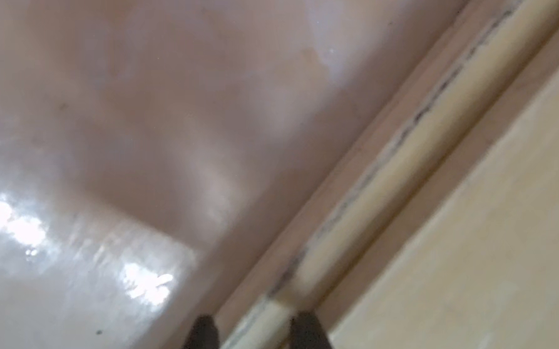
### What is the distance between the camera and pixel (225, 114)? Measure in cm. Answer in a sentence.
The z-distance from the camera to pixel (225, 114) is 9.8 centimetres.

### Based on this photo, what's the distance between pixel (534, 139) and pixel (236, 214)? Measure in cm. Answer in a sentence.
A straight line from pixel (534, 139) to pixel (236, 214) would be 7.5 centimetres long.

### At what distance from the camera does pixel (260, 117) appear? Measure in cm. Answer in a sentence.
The depth at pixel (260, 117) is 10.1 centimetres.

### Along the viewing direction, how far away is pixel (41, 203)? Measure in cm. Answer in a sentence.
From the viewpoint of this photo, pixel (41, 203) is 9.4 centimetres away.

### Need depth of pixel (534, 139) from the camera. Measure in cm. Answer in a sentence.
Measured from the camera, pixel (534, 139) is 10.7 centimetres away.

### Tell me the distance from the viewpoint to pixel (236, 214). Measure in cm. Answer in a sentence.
The estimated depth of pixel (236, 214) from the camera is 11.1 centimetres.

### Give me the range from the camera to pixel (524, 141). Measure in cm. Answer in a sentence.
Pixel (524, 141) has a depth from the camera of 10.6 centimetres.

